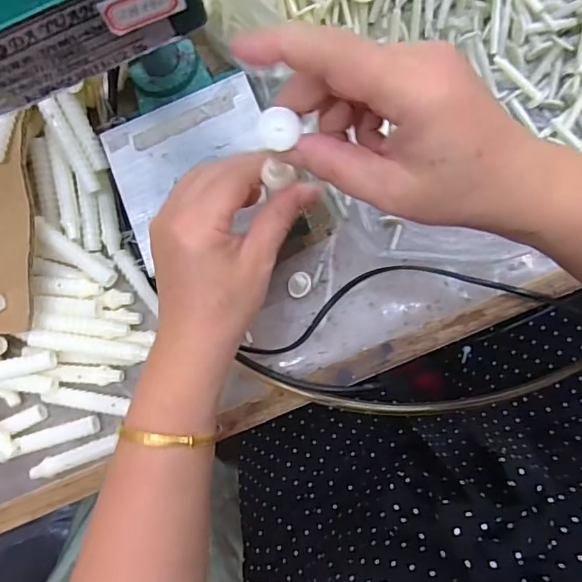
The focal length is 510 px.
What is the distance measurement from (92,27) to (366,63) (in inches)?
3.66

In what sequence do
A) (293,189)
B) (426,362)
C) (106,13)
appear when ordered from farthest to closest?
(426,362) → (293,189) → (106,13)

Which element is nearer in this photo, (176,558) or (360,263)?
(176,558)

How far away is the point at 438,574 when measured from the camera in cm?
28.2

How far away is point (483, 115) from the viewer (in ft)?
0.635

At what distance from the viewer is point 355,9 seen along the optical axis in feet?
1.274

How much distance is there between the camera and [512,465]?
11.96 inches

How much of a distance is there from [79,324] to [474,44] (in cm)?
36.8

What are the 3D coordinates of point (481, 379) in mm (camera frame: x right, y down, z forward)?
(184, 85, 489)

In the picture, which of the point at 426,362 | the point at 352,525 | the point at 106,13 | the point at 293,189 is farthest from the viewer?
the point at 426,362

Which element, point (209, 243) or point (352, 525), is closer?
point (209, 243)

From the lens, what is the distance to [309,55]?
0.613 feet

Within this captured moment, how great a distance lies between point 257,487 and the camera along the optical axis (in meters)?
0.481

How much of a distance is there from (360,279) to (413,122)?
0.218m

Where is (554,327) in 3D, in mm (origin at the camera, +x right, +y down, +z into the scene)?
(235, 32, 452)

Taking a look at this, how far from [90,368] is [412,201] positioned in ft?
0.978

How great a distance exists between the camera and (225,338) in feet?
0.872

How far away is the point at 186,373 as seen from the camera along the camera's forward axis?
266 millimetres

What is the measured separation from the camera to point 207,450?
0.282 meters

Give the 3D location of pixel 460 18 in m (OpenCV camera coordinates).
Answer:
(0.131, -0.211, 0.393)

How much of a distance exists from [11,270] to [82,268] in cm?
4.9

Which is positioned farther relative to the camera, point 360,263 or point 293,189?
point 360,263

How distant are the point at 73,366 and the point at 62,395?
2.5 cm
